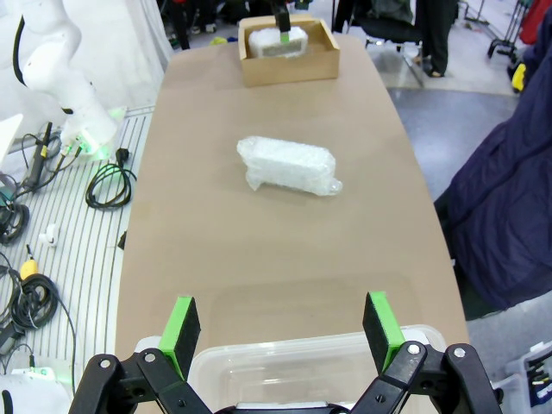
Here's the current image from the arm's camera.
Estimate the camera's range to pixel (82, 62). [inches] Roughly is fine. around 62 inches
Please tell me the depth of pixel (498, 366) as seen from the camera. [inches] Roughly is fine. around 45 inches
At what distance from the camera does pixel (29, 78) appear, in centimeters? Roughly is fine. around 54 centimeters
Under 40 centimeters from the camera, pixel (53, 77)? no
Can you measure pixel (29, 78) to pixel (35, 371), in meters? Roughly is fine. around 0.69 meters
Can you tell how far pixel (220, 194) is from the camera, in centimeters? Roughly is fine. around 60 centimeters
